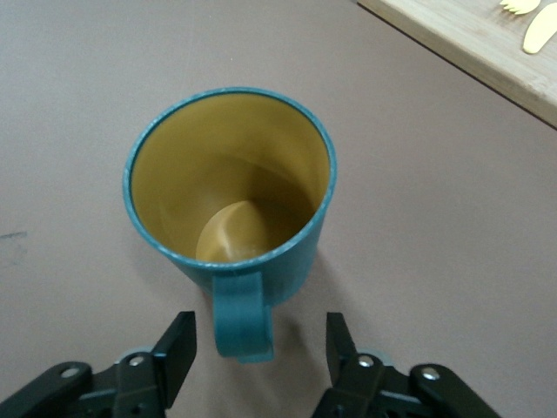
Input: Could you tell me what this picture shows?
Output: A blue mug with a yellowish inside stands on a plain grey surface in front of a black gripper, with part of a wooden board and some cutlery shapes in the top right corner.
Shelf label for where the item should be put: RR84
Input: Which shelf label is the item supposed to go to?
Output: It should go to the shelf labelled RR84.
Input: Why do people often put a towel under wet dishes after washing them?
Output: The towel soaks up the water that drips off, so the counter stays dry.
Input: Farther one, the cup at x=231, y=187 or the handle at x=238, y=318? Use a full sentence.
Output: Of the pair the cup at x=231, y=187 and the handle at x=238, y=318, the one farther out is the cup.
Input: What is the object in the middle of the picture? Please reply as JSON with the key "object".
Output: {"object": "mug"}
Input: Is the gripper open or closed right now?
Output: It's open.
